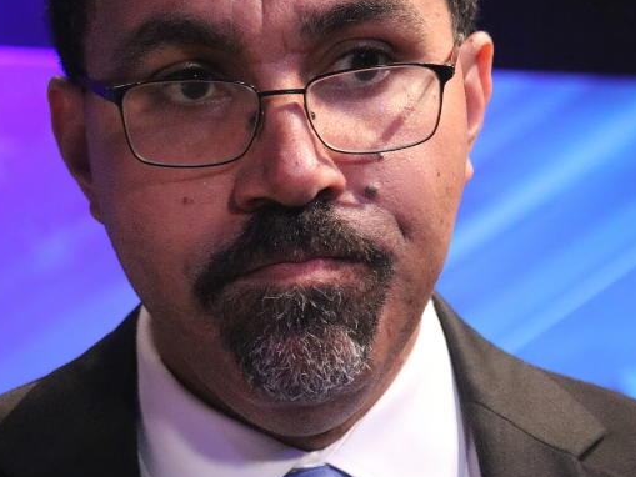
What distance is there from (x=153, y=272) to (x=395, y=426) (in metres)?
0.34

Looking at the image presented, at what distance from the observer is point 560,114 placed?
3158 millimetres

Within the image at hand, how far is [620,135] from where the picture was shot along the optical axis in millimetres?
3220

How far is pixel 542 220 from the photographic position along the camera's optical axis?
3.12 meters

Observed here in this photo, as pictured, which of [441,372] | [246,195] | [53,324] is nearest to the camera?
[246,195]

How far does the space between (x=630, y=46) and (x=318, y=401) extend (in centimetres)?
216

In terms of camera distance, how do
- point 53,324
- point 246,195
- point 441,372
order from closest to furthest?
1. point 246,195
2. point 441,372
3. point 53,324

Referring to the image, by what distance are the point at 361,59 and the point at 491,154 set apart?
5.61 feet

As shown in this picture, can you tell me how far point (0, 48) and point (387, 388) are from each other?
60.7 inches

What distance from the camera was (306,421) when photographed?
1.43 m

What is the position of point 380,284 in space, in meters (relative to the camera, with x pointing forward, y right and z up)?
(1.38, 0.07, -0.05)

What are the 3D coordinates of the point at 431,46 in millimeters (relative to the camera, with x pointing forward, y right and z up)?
(1464, 134, 226)

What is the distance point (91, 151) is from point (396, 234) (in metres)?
0.40

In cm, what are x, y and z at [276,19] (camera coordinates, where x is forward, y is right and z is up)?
(137, -5, 24)

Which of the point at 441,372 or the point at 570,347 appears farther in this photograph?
the point at 570,347

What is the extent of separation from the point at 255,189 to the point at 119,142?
0.21 metres

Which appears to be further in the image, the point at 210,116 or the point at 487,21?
the point at 487,21

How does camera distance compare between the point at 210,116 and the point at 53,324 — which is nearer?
the point at 210,116

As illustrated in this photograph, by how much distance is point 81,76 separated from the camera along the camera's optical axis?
1552 mm

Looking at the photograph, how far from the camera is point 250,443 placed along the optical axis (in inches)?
57.8

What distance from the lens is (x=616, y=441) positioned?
1591 mm

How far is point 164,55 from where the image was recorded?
4.64 feet

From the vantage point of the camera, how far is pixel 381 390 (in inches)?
59.7
